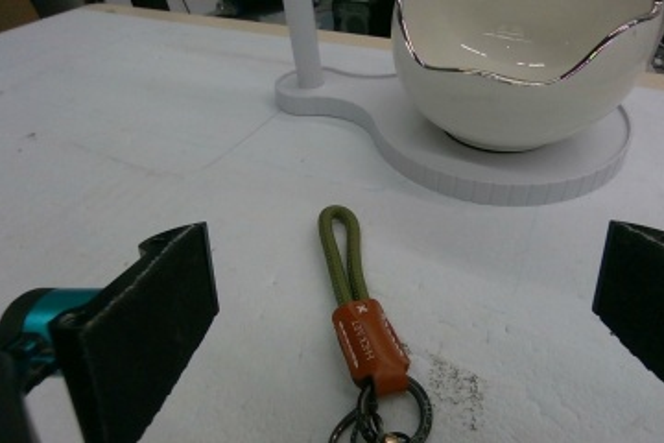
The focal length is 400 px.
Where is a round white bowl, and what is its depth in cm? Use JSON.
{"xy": [521, 69], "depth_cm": 25.9}
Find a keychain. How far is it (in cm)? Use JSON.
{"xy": [373, 351], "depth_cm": 14.8}
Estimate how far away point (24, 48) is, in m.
0.466
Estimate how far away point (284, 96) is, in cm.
30.9
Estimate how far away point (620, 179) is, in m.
0.234
